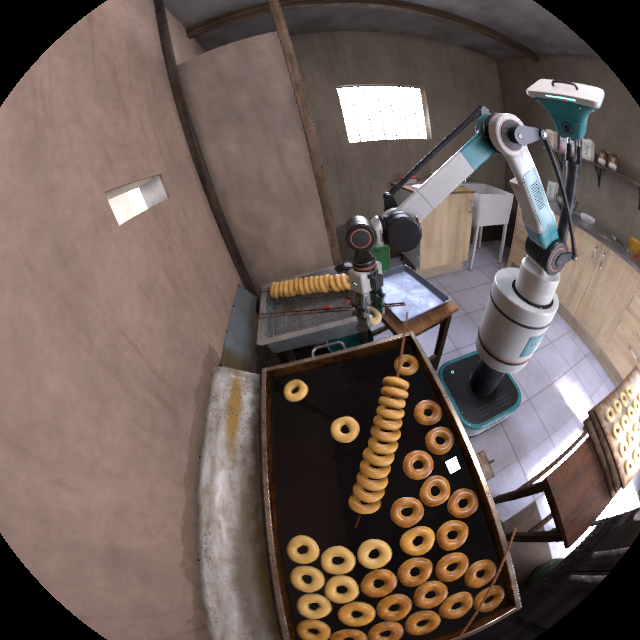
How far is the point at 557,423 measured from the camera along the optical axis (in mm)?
814

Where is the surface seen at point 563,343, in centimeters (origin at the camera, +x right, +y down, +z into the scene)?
(206.2, 19.9, 117.2)

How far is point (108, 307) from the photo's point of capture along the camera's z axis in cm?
30.7

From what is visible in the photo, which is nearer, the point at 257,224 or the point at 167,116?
the point at 167,116

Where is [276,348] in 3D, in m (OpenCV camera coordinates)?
(-0.170, 0.112, 0.892)

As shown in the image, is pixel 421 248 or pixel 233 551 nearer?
pixel 233 551

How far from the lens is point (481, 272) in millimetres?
2057

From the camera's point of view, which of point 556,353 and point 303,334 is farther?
point 556,353

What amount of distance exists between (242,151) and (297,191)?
0.323 metres

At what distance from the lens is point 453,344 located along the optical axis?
152.0 centimetres

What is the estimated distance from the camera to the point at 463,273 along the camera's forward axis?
210.4 cm

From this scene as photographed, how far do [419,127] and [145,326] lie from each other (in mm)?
4248

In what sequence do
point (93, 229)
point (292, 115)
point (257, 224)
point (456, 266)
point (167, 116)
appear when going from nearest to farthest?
point (93, 229), point (167, 116), point (292, 115), point (257, 224), point (456, 266)

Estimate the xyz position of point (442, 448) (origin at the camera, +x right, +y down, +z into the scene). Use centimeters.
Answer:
(31.0, 32.5, 46.6)

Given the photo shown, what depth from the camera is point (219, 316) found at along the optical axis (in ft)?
2.698

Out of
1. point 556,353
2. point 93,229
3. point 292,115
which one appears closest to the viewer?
point 93,229

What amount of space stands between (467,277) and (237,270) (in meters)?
2.169

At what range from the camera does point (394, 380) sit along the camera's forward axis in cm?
60.2

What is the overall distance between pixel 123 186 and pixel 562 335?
109.86 inches

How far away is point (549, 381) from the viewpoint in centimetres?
103.3

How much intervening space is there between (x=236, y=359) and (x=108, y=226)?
0.624 m

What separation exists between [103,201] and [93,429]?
440 millimetres

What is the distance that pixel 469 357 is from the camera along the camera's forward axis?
119.1cm
